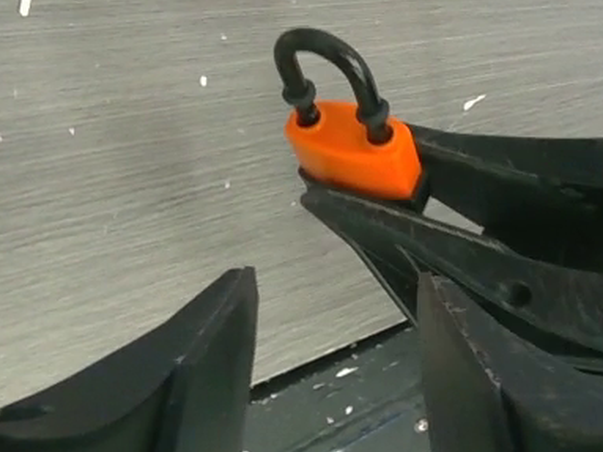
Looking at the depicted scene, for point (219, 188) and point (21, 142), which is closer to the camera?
point (21, 142)

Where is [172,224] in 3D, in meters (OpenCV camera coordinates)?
(-0.073, -0.001, 0.394)

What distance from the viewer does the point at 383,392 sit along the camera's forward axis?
0.502m

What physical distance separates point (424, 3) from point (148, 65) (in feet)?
0.723

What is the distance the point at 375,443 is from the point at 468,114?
260 mm

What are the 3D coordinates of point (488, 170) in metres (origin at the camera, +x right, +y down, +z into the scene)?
(0.063, -0.019, 0.226)

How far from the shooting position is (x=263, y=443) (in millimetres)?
445

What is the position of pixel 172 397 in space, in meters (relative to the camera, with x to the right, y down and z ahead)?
(-0.015, 0.020, 0.083)

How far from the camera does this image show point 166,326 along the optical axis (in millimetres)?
108

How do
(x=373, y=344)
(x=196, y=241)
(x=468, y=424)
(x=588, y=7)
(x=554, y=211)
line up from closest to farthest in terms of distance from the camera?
(x=468, y=424), (x=554, y=211), (x=196, y=241), (x=373, y=344), (x=588, y=7)

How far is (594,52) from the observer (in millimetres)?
621

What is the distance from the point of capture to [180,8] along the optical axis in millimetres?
382

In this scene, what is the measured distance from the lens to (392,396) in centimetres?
50.8

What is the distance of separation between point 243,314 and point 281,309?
0.309 metres

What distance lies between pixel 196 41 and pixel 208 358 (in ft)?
1.043

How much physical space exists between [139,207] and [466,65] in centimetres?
28.3

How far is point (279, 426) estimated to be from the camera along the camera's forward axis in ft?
1.481

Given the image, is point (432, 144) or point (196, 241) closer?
point (432, 144)

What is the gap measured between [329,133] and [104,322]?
0.210m

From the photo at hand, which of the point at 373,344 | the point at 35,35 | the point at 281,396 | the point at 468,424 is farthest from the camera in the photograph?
the point at 373,344

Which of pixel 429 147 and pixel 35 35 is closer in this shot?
pixel 429 147

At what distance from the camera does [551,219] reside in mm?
235

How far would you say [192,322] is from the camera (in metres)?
0.109
